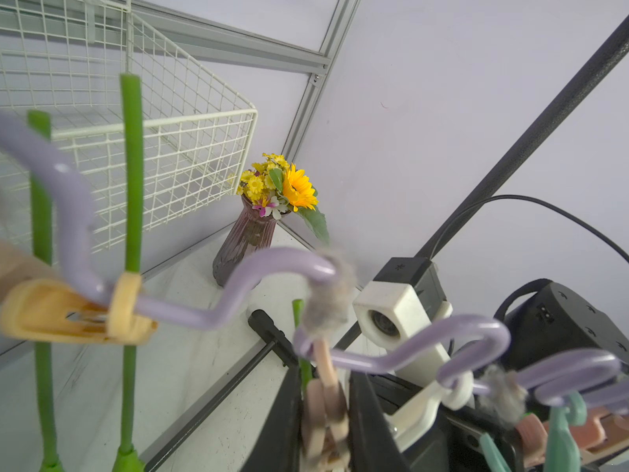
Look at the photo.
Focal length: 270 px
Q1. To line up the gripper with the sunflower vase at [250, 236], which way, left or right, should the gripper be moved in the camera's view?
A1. Left

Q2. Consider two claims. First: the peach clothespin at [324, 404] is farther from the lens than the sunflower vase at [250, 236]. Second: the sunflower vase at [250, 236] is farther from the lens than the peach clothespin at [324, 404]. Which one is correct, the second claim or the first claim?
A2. The second claim

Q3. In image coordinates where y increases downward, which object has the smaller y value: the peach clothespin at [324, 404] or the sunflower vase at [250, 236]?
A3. The sunflower vase

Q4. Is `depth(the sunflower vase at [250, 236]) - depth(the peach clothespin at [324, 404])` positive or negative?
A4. Positive

